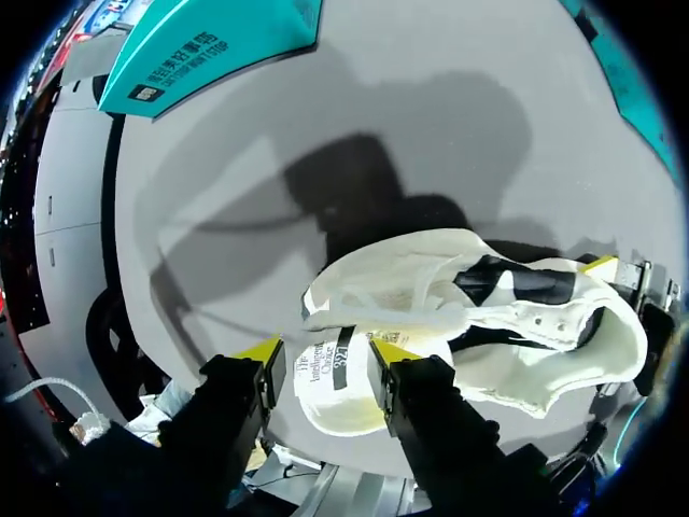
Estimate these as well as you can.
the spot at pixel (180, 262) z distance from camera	29.7 cm
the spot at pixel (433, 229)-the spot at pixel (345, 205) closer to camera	the spot at pixel (433, 229)
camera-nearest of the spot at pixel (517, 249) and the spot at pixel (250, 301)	the spot at pixel (517, 249)
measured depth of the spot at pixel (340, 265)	16.6 cm
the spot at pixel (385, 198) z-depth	18.3 cm
